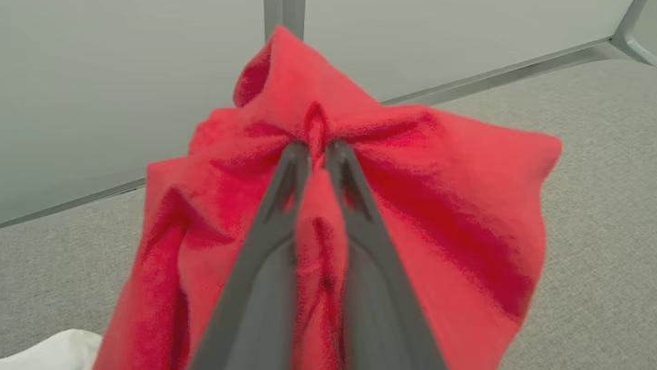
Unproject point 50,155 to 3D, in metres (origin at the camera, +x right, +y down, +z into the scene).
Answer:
(-0.365, -0.038, 0.565)

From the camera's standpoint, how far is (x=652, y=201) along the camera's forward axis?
0.420 metres

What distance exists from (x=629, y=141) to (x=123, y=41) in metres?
0.565

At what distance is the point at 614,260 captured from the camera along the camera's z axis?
1.251ft

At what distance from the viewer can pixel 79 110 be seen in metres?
0.539

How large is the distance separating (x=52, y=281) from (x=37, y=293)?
0.48 inches

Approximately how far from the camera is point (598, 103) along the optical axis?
499 mm

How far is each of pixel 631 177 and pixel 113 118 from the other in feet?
1.961

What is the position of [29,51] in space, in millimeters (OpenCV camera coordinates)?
(-324, -144, 451)

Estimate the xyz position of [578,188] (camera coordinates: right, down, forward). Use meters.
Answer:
(0.230, 0.002, 0.422)

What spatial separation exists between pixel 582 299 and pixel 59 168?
60.8cm

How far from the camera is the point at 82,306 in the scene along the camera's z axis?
310 millimetres

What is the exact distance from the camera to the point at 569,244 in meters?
0.386

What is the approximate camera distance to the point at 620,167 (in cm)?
44.2

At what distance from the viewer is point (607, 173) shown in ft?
1.432

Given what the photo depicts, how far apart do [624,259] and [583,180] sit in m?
0.080

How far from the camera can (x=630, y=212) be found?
16.21 inches
